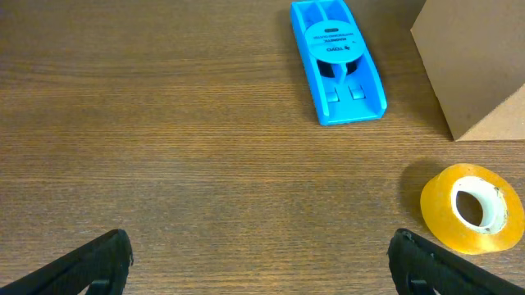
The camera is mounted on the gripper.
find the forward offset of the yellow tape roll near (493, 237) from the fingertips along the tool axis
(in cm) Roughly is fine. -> 5 centimetres
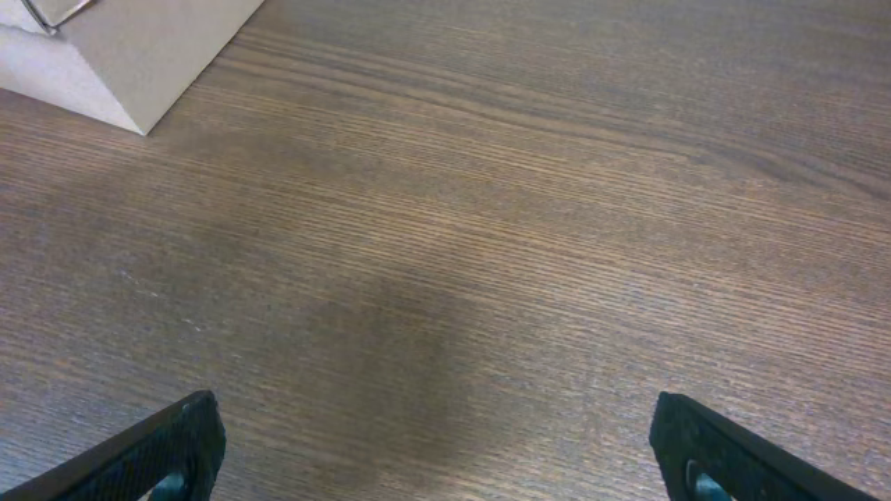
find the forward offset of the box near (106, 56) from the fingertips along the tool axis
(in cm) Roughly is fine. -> 14 centimetres
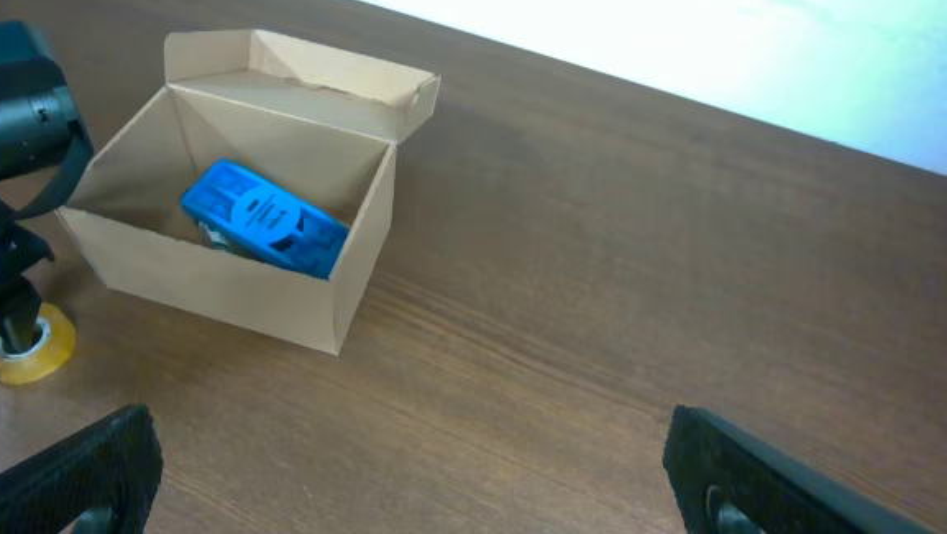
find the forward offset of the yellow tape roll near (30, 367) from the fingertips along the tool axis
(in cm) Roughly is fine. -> 22 centimetres
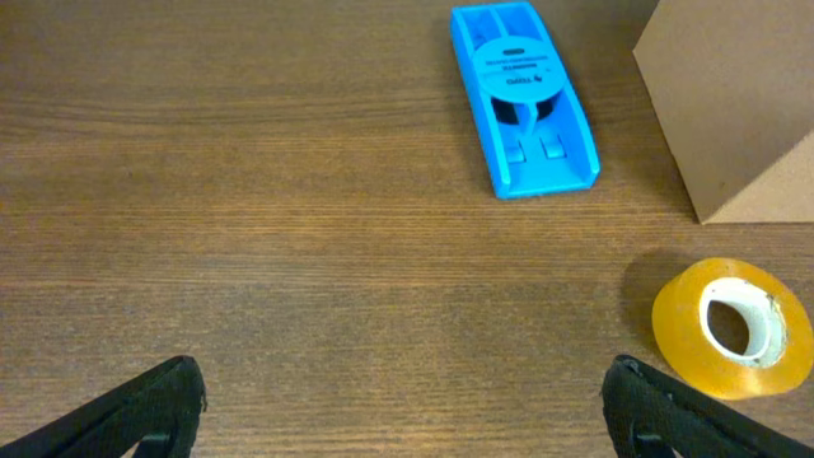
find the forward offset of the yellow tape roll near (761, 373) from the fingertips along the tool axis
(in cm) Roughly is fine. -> 5 centimetres
